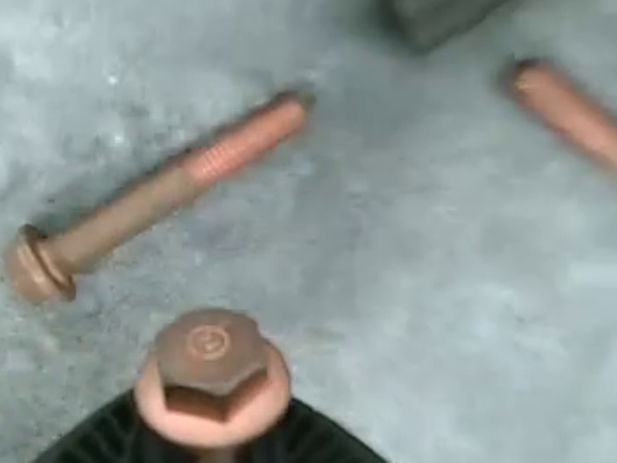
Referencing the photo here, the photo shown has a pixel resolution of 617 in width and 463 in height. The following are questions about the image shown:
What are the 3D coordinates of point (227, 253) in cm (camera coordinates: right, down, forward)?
(-2.0, 0.5, 19.5)

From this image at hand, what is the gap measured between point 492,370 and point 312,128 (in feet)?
0.275

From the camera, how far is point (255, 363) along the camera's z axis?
0.351 feet

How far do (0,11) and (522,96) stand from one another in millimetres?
115

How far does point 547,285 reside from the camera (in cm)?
21.0

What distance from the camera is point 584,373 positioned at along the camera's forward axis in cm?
22.1

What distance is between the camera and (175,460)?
110 mm

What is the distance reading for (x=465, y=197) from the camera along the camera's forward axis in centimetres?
19.8

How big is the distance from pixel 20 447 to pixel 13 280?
54 millimetres

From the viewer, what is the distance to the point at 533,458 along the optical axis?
228 mm

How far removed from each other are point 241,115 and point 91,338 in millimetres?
68

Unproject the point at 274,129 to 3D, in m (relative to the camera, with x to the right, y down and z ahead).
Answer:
(-0.008, -0.022, 0.178)

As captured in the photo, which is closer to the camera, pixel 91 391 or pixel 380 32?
pixel 380 32

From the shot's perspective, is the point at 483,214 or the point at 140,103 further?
the point at 483,214

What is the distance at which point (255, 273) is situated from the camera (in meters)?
0.197

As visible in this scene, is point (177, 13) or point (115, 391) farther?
point (115, 391)

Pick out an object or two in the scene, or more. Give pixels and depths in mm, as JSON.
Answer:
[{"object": "copper bolt", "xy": [211, 375], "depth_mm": 103}]

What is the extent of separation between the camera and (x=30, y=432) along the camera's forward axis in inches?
8.00
